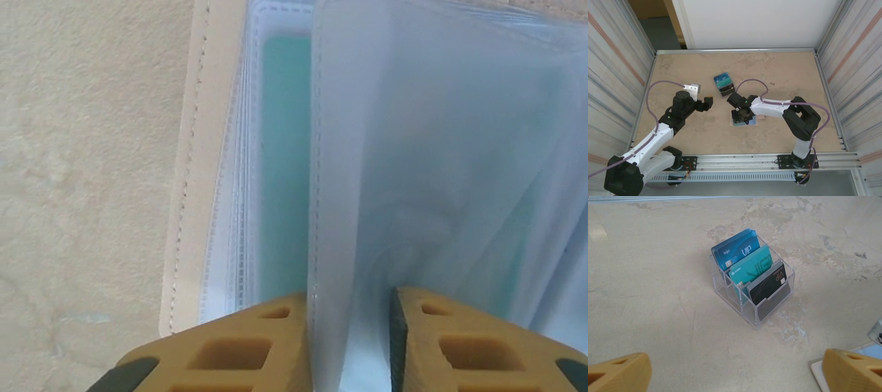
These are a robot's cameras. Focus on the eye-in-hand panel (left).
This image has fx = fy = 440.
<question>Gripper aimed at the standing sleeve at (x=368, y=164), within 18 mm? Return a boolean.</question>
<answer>False</answer>
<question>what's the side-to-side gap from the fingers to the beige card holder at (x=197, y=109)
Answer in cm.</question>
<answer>Left 4 cm</answer>
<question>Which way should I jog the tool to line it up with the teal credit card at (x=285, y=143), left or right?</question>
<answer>Left</answer>
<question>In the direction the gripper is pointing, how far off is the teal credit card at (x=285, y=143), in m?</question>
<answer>0.01 m</answer>
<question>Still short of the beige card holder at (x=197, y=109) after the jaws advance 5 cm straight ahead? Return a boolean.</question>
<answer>False</answer>
